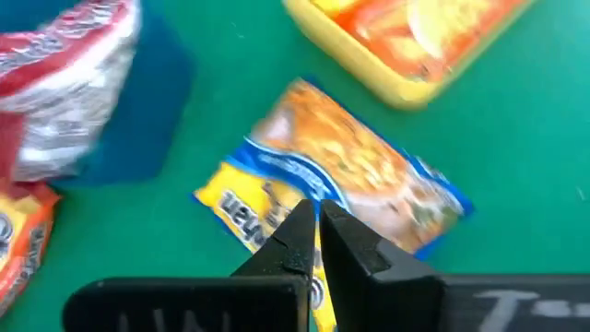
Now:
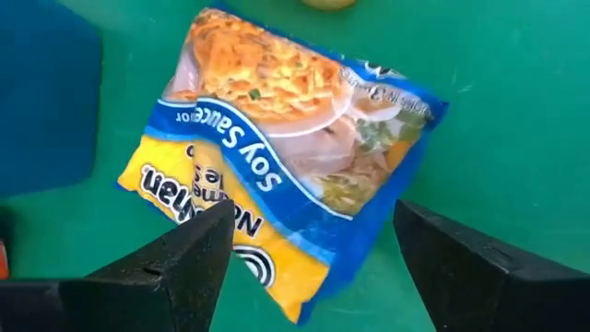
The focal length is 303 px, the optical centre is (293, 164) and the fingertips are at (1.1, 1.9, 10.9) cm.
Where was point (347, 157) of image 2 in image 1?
[401, 228]
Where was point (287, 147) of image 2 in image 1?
[360, 211]
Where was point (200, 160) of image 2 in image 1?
[282, 200]
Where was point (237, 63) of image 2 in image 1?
[331, 138]
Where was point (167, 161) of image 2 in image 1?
[245, 190]
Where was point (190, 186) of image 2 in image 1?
[261, 215]
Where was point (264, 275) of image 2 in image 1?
[317, 300]
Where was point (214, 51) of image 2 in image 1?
[313, 121]
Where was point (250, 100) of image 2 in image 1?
[338, 169]
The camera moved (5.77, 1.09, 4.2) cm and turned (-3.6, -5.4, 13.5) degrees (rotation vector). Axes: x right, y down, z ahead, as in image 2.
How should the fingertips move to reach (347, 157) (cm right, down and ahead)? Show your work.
Same point in image 1: (401, 228)
Lens distortion: small
With the camera's turn undone = (401, 228) rotated by (3.6, 5.4, -13.5) degrees = (443, 180)
Disparity in x = 443 − 347 = 96 px
Pixels from centre = 443 − 293 = 150 px
Depth = (focal length × move right − pixels from centre × move ahead) ÷ disparity = (303 × 5.77 − 150 × 4.2) ÷ 96 = (1748.31 − 630) ÷ 96 = 1118.31 ÷ 96 = 11.6 cm
Right of the camera = (x − centre x) × depth ÷ focal length = (347 − 293) × 11.6 ÷ 303 = 2.1 cm
Down from the camera = (y − centre y) × depth ÷ focal length = (157 − 164) × 11.6 ÷ 303 = -0.3 cm
Offset = (right, down, depth) − fingertips = (2.1, -0.3, 11.6) − (1.1, 1.9, 10.9) = (1.0, -2.2, 0.7) cm
Between the fingers? maybe
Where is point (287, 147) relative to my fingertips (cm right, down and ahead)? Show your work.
Same point in image 1: (360, 211)
Lens distortion: small
With the camera's turn undone = (360, 211) rotated by (3.6, 5.4, -13.5) degrees = (397, 172)
Disparity in x = 397 − 287 = 110 px
Pixels from centre = 397 − 293 = 104 px
Depth = (focal length × move right − pixels from centre × move ahead) ÷ disparity = (303 × 5.77 − 104 × 4.2) ÷ 110 = (1748.31 − 436.8) ÷ 110 = 1311.51 ÷ 110 = 11.9 cm
Right of the camera = (x − centre x) × depth ÷ focal length = (287 − 293) × 11.9 ÷ 303 = -0.2 cm
Down from the camera = (y − centre y) × depth ÷ focal length = (147 − 164) × 11.9 ÷ 303 = -0.7 cm
Offset = (right, down, depth) − fingertips = (-0.2, -0.7, 11.9) − (1.1, 1.9, 10.9) = (-1.3, -2.6, 1.0) cm
Between the fingers? no
